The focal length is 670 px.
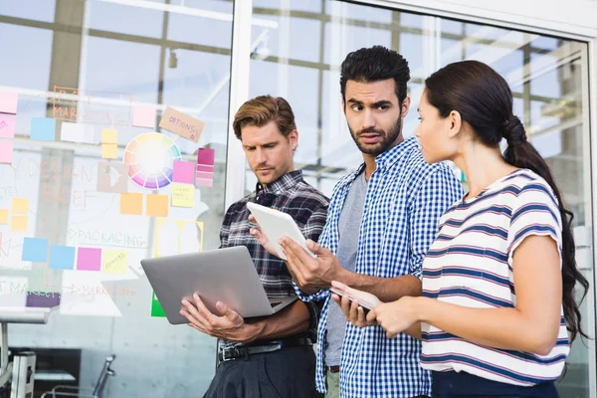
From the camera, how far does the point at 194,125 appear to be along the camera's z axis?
2725mm

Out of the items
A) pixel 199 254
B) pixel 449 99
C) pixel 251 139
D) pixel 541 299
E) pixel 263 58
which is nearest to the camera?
pixel 541 299

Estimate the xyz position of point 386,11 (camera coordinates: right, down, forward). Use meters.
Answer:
(0.41, -0.88, 3.11)

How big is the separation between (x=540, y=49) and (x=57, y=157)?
2335 millimetres

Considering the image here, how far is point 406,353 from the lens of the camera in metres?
1.58

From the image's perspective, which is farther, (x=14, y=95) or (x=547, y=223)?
(x=14, y=95)

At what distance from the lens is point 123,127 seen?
264 centimetres

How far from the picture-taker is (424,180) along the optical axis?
164 centimetres

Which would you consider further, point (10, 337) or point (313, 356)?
point (10, 337)

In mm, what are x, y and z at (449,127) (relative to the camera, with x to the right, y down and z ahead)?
(318, -150, 1404)

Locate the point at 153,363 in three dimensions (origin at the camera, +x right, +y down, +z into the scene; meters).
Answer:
(-0.56, 0.63, 2.55)

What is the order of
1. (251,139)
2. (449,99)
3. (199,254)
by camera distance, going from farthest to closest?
(251,139) > (199,254) > (449,99)

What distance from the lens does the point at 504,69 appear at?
10.7 ft

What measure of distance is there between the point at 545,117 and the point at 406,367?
2.12 metres

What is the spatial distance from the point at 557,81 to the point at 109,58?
2152mm

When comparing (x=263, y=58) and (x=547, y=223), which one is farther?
(x=263, y=58)

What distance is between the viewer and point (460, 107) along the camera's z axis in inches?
54.3

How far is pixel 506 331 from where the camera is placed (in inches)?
46.1

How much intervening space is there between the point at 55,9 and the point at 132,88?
1.43ft

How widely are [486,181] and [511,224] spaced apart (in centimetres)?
17

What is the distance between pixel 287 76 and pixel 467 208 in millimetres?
1687

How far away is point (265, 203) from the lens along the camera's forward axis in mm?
2184

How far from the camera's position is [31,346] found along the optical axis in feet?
8.00
